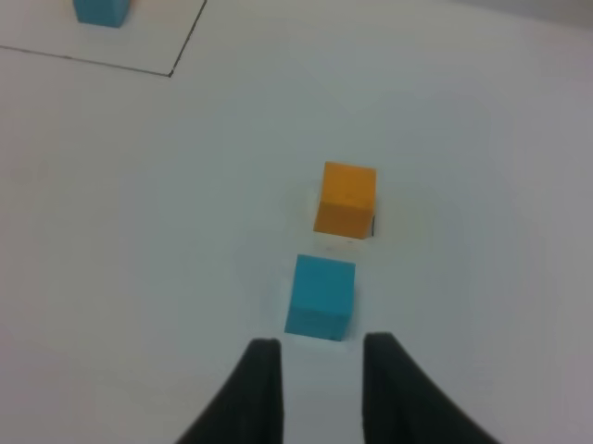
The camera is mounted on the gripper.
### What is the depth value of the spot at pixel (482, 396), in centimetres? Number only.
37.1

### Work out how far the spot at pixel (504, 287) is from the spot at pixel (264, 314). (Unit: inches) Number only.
7.2

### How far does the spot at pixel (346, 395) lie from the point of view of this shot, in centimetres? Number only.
35.9

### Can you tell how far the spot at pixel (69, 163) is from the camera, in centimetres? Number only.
44.5

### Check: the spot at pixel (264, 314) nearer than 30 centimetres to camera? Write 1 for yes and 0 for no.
0

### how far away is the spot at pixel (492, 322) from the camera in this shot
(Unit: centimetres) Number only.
40.6

